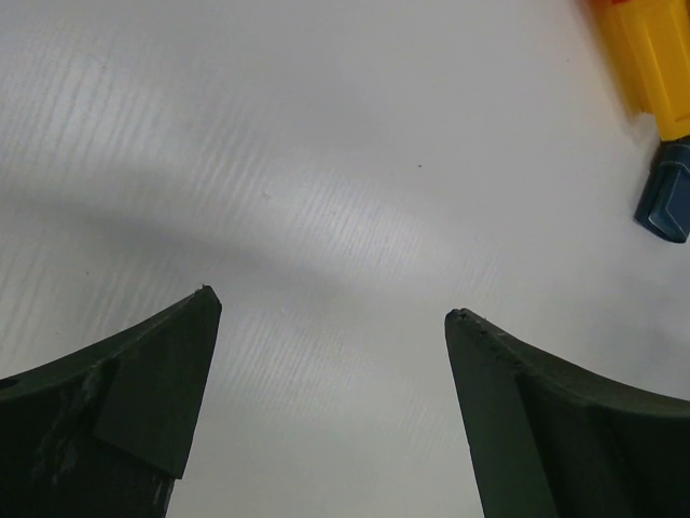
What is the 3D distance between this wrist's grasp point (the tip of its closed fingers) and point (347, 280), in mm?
104

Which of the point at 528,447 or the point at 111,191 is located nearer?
the point at 528,447

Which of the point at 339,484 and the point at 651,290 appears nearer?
the point at 339,484

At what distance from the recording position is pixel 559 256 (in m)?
0.337

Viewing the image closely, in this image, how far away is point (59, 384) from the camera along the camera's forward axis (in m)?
0.076

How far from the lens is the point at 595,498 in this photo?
65 mm

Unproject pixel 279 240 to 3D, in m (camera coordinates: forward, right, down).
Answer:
(0.229, -0.037, -0.013)

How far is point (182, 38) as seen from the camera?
0.190 meters

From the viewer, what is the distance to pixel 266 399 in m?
0.243

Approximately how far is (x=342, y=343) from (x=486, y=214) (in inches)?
5.30

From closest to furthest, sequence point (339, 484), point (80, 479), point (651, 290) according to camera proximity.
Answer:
point (80, 479), point (339, 484), point (651, 290)

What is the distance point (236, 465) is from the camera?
24.2 centimetres

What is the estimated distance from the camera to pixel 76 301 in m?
0.190

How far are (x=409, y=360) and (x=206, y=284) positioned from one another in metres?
0.145

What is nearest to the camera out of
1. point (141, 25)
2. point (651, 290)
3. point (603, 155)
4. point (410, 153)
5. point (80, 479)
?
point (80, 479)

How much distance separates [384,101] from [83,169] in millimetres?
158

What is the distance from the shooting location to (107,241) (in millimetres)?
191

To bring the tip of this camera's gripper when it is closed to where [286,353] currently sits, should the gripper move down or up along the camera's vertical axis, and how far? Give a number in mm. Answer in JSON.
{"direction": "down", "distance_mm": 32}

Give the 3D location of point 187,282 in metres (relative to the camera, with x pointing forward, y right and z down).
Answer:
(0.211, -0.080, 0.009)

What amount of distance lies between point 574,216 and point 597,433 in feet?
1.042

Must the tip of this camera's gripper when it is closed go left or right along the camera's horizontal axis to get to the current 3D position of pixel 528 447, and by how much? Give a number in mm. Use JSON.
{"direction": "right", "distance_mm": 43}

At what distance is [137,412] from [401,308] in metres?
0.195

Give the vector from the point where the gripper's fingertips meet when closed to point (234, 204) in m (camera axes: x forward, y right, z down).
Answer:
(0.065, -0.051, -0.049)

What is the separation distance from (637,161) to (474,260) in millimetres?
196

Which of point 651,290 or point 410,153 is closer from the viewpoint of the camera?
point 410,153

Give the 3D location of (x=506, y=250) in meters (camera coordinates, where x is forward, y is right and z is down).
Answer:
(0.309, 0.116, -0.010)

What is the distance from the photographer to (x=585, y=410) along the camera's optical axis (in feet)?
0.211
